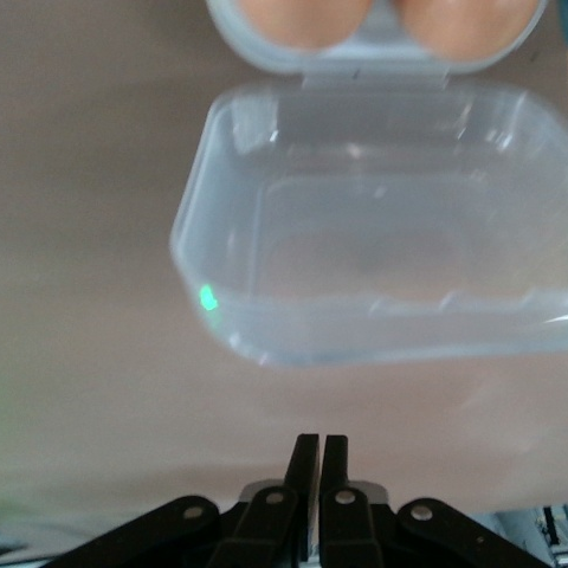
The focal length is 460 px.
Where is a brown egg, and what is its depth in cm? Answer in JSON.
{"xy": [302, 24], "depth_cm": 12.3}
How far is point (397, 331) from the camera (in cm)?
27.7
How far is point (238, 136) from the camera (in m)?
0.189
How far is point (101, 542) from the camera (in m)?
0.098
